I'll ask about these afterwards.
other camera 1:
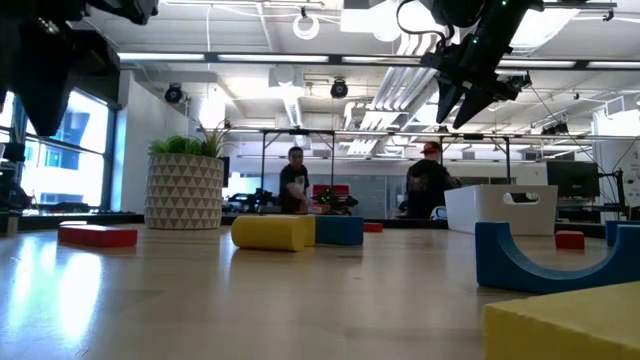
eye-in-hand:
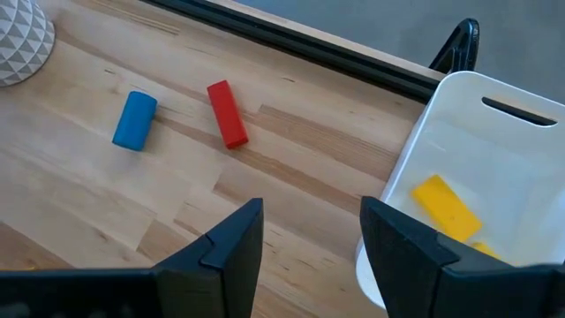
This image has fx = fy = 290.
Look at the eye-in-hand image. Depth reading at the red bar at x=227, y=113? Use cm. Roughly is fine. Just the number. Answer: 32
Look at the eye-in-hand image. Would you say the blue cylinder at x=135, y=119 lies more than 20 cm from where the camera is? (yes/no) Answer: yes
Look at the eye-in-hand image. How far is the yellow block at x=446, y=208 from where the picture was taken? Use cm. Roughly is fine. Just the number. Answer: 27
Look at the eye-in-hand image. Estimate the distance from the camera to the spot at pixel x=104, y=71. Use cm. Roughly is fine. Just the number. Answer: 37
